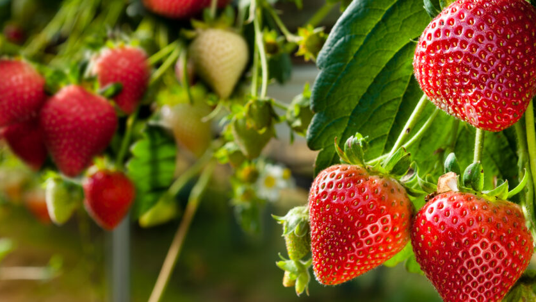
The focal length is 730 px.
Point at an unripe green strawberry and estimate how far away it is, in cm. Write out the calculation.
Pixel: (219, 58)
Endpoints: (211, 28), (229, 96)
Span in the image = √((229 - 211)² + (96 - 28)²) = 70 px
Physical span ≈ 3.2 cm
Distance from the camera = focal length · physical span / span in the image = 730 · 3.2 / 70 = 33.4 cm
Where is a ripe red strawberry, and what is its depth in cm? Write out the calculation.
Pixel: (356, 222)
Endpoints: (333, 284), (372, 174)
Span in the image = √((372 - 333)² + (284 - 174)²) = 117 px
Physical span ≈ 3.6 cm
Distance from the camera = focal length · physical span / span in the image = 730 · 3.6 / 117 = 22.5 cm
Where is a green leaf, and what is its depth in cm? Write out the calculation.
Pixel: (151, 167)
Endpoints: (140, 216), (158, 127)
Span in the image = √((158 - 140)² + (216 - 127)²) = 91 px
Physical span ≈ 4.8 cm
Distance from the camera = focal length · physical span / span in the image = 730 · 4.8 / 91 = 38.5 cm
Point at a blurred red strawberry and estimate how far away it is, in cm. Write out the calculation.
Pixel: (76, 127)
Endpoints: (68, 176), (83, 88)
Span in the image = √((83 - 68)² + (176 - 88)²) = 89 px
Physical span ≈ 4.2 cm
Distance from the camera = focal length · physical span / span in the image = 730 · 4.2 / 89 = 34.4 cm
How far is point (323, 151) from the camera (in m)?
0.251
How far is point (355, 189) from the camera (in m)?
0.227
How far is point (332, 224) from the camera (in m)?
0.230
